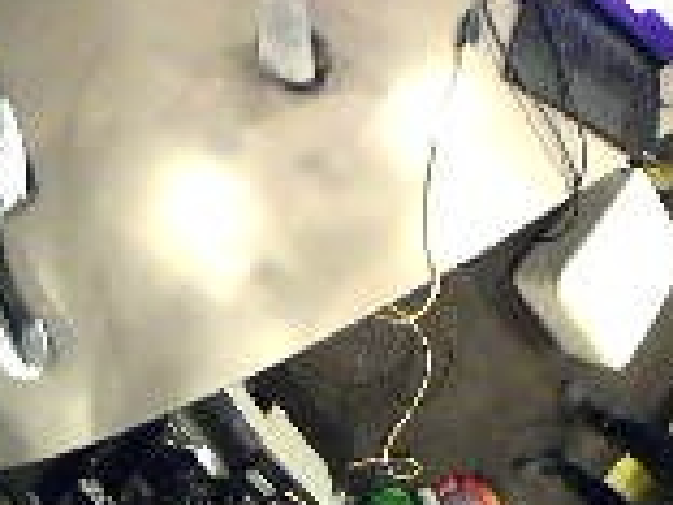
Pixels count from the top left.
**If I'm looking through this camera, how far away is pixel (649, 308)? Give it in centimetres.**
The depth is 77.1 centimetres.

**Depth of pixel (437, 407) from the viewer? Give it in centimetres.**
Somewhere near 109.8 centimetres.

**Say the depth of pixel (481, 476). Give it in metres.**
1.114 metres, roughly.

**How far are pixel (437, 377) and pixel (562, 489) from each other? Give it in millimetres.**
About 1033 millimetres apart.

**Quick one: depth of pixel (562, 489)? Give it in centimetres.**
116.1 centimetres or so.

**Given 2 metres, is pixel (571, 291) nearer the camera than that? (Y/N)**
Y

